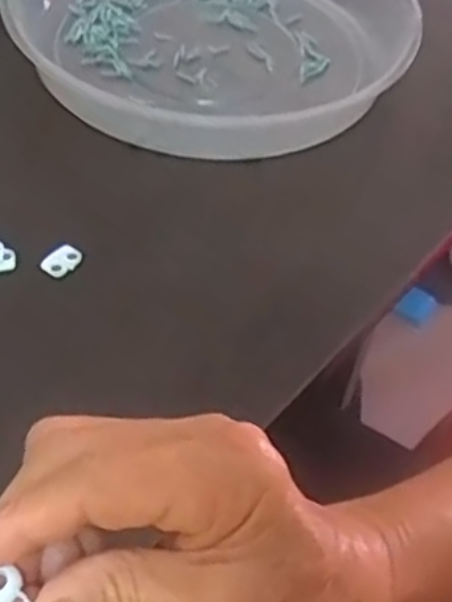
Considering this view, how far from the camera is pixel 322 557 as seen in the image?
0.227 meters

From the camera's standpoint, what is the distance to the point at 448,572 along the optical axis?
25.8 centimetres

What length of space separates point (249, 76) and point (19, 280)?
0.667 ft

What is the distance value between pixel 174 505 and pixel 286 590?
0.041 metres

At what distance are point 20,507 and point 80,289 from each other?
17.4 cm

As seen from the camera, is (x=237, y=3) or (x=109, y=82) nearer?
(x=109, y=82)

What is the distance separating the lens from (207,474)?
0.216 m

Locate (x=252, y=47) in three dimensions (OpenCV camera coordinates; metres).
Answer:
(0.016, -0.155, 0.522)

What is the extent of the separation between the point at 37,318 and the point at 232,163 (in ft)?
0.462

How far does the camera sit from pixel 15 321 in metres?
0.366

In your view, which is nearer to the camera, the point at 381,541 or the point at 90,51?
the point at 381,541

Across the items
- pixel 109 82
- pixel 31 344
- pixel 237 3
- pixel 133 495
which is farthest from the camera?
pixel 237 3

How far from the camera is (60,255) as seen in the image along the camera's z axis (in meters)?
0.391

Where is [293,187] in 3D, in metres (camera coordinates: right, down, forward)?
(0.036, -0.061, 0.453)

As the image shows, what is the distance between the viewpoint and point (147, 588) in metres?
0.223

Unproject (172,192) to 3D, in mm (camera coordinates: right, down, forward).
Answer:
(-27, -55, 427)

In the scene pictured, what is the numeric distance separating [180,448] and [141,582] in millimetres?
40

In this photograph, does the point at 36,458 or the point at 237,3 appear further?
the point at 237,3

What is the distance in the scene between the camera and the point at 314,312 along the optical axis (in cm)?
43.4

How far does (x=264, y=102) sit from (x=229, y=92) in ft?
0.069

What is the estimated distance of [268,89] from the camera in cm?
49.9

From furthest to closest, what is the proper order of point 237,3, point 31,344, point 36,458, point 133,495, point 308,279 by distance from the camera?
point 237,3 → point 308,279 → point 31,344 → point 36,458 → point 133,495

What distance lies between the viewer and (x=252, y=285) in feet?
1.404
